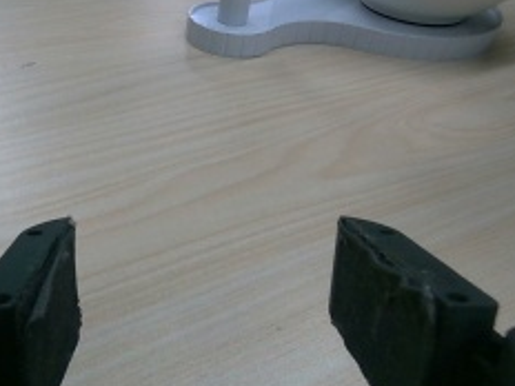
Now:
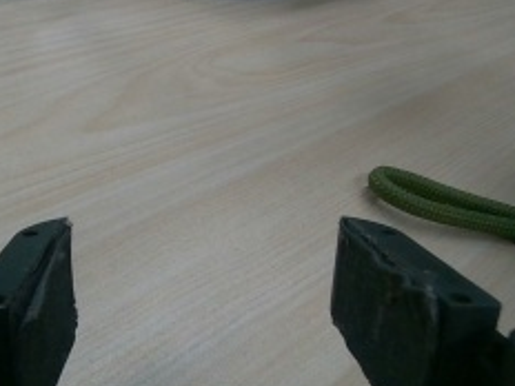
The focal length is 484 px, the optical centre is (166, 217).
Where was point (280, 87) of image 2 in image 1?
[498, 143]
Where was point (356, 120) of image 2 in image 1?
out of view
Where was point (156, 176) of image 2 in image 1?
[398, 221]
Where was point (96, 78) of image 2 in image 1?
[319, 131]
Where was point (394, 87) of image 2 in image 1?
out of view
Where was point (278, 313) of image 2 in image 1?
out of view
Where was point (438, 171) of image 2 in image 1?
out of view
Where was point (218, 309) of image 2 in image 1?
hidden
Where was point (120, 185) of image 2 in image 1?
hidden
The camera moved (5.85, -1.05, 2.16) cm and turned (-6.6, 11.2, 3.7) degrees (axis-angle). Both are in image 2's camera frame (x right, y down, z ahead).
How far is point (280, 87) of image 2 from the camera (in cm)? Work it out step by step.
Match in image 1: (498, 143)
Lens distortion: small
With the camera's turn undone = (498, 143) rotated by (6.6, -11.2, -3.7) degrees = (374, 78)
Parallax in x = 374 - 280 = 94 px
Pixels from centre = 374 - 166 = 208 px
Depth = (focal length · move right - pixels from centre · move ahead) / parallax = (484 · 5.85 - 208 · 2.16) / 94 = (2831.4 - 449.28) / 94 = 2382.12 / 94 = 25.3 cm
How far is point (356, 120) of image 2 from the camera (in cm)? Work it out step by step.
Match in image 1: out of view, so can't triangulate
Depth by eye ≈ 23.9 cm
